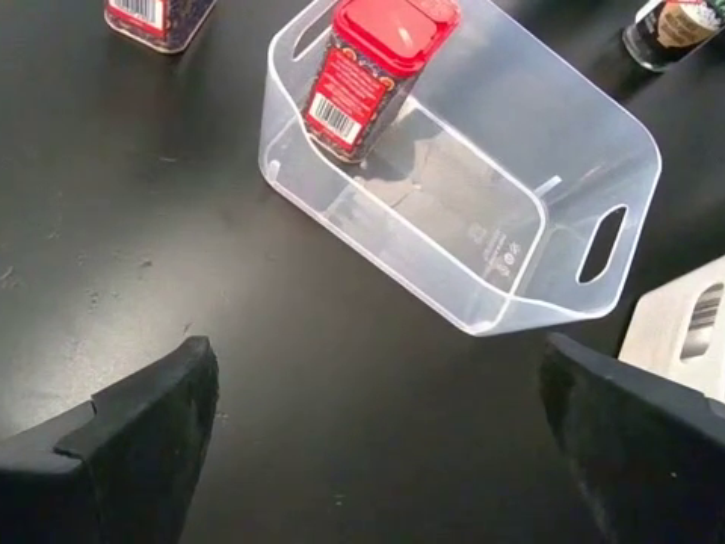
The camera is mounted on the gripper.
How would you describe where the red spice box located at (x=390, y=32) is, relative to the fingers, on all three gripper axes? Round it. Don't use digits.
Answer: two centimetres to the right, eight centimetres up, sixteen centimetres forward
